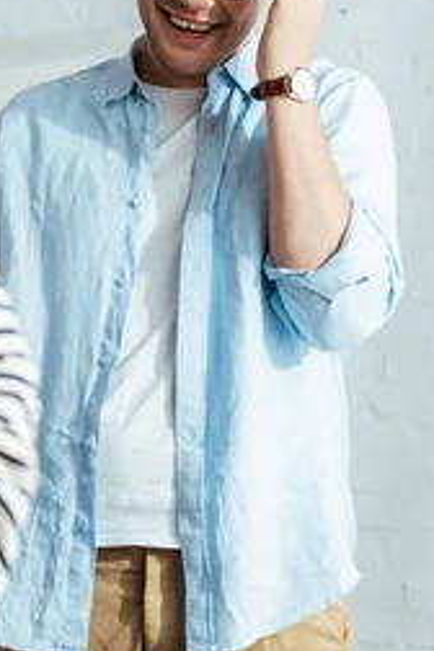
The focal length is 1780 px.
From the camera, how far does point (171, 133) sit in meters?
2.14

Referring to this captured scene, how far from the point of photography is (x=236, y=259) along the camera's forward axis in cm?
204

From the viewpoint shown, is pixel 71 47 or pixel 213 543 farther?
pixel 71 47

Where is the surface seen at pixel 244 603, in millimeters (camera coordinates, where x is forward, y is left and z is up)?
(1961, -30, -304)

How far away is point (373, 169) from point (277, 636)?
55 centimetres

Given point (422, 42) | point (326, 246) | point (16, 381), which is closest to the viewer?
point (16, 381)

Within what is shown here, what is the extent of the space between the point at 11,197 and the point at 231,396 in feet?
1.24

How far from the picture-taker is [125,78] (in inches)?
85.2

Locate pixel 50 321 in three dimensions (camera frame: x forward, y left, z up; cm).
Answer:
(210, 20, 0)

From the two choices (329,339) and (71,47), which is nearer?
(329,339)

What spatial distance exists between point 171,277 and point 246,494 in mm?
273

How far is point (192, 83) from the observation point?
2155mm

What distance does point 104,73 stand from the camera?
2.21m

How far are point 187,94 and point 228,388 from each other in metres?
0.38

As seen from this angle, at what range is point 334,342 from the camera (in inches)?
78.5

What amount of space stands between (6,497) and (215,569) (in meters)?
0.75

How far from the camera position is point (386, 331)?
3350 mm

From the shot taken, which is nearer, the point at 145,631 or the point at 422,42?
the point at 145,631

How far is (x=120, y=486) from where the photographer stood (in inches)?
79.5

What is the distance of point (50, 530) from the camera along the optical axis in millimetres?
2030

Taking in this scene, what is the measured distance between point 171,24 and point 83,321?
361 millimetres

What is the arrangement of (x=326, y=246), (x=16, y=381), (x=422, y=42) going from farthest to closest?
(x=422, y=42) > (x=326, y=246) > (x=16, y=381)

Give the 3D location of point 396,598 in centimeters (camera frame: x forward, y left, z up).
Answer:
(335, -34, -51)
